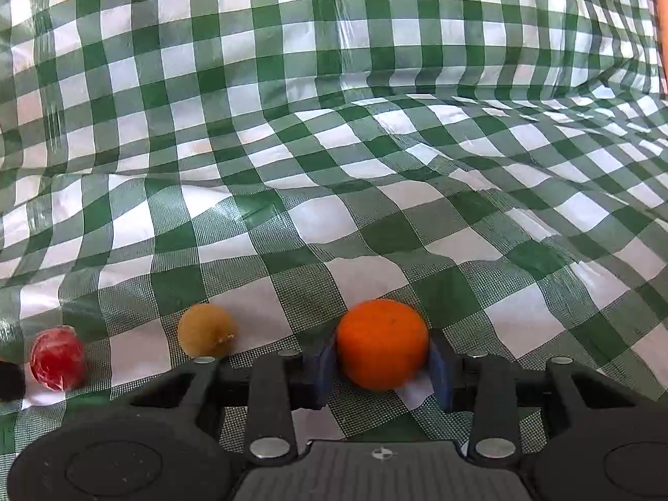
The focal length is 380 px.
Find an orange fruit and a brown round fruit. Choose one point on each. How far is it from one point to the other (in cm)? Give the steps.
Orange fruit: pixel (380, 336), depth ≈ 12.6 cm
Brown round fruit: pixel (207, 329), depth ≈ 14.7 cm
Offset across the image ≈ 7.3 cm
Depth offset = 14.7 − 12.6 = 2.1 cm
Distance = √(offset across the image² + depth offset²) = √(7.3² + 2.1²) = 7.6 cm
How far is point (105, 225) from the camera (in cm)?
21.8
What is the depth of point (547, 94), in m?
0.50
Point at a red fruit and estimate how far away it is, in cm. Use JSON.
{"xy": [68, 369], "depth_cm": 12.0}
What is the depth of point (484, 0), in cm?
38.8
